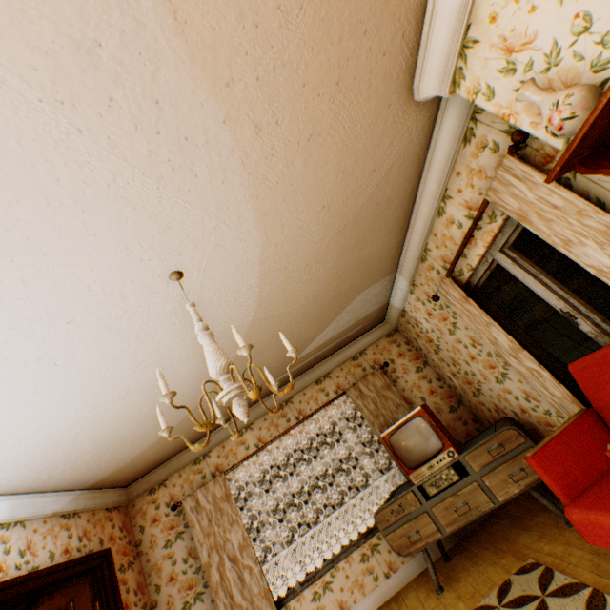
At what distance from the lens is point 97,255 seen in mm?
1823

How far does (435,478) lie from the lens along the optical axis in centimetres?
358

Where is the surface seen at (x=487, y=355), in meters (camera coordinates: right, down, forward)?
(2.26, 0.63, 3.78)

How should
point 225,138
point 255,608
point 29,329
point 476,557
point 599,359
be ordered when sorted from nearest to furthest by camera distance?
point 225,138, point 29,329, point 599,359, point 476,557, point 255,608

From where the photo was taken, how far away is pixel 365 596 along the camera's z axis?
4094 mm

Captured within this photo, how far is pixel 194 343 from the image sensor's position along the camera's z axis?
3.04 metres

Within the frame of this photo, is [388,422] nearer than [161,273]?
No

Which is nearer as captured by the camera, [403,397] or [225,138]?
[225,138]

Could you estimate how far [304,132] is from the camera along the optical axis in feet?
6.43

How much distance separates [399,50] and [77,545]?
597 centimetres

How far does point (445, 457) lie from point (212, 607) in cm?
383

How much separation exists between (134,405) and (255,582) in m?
3.12

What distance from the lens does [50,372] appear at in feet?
7.54

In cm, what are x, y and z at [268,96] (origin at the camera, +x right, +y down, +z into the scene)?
(-20, -114, 167)

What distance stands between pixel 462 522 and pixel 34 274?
177 inches

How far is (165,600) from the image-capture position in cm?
431

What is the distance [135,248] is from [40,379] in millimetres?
1363

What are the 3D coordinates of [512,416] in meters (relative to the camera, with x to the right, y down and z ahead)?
(2.72, 1.47, 4.01)

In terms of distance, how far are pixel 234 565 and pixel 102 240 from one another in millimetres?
4827

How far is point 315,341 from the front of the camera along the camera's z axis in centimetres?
477

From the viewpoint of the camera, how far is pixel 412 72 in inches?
81.1

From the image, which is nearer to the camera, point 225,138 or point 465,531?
point 225,138

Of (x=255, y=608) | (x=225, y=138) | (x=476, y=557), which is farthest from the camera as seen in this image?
(x=255, y=608)
